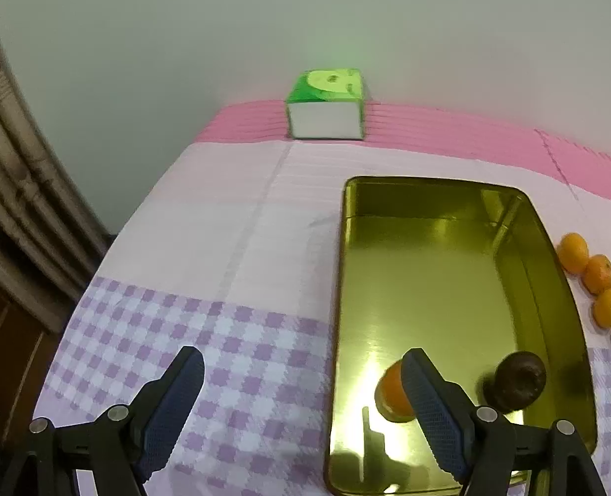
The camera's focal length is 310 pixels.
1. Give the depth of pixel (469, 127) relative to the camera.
approx. 0.381 m
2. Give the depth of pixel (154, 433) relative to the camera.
approx. 0.062 m
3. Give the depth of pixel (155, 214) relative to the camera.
approx. 0.318 m
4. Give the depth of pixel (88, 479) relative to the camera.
approx. 0.138 m
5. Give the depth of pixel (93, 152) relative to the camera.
approx. 0.646 m
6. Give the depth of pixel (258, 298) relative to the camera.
approx. 0.233 m
